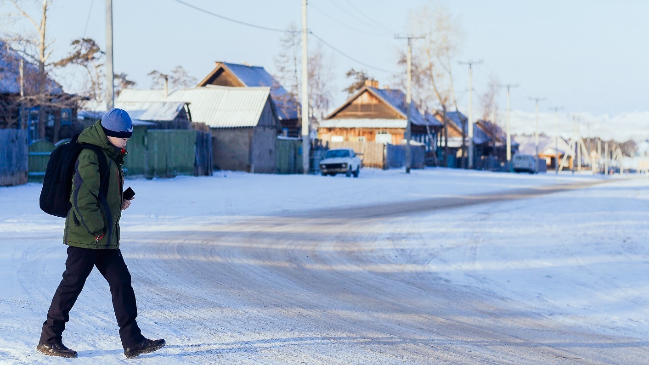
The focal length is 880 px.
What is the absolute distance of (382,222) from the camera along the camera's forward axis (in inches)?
736

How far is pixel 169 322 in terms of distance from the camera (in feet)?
25.1

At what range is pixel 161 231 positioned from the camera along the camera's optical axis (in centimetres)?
1582

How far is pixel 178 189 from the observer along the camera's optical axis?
27.1 metres

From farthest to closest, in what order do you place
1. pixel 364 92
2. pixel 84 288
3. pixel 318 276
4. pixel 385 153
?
pixel 364 92
pixel 385 153
pixel 318 276
pixel 84 288

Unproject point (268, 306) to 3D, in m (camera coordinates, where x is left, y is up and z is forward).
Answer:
(0.56, -1.23, 8.68)

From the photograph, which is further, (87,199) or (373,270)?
(373,270)

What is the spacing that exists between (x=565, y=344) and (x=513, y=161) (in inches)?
2704

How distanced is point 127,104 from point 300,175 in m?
9.04

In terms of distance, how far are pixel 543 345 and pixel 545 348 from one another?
0.12 m

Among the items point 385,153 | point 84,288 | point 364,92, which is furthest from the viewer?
point 364,92

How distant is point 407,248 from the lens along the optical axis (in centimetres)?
1445

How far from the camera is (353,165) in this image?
144 ft

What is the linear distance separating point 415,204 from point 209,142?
48.6 feet

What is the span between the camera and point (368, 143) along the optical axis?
195 ft

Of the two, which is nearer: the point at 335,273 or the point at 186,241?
the point at 335,273

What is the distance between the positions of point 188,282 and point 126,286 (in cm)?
380

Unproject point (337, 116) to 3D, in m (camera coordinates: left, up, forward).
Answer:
(-1.14, 5.93, 78.81)

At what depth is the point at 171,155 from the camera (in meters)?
34.1

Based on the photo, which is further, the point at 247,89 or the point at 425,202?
the point at 247,89

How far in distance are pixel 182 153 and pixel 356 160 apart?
11.9 meters

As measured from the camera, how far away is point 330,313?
8.49 metres

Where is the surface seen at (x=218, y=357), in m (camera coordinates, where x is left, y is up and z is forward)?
(0.78, -1.29, 6.41)
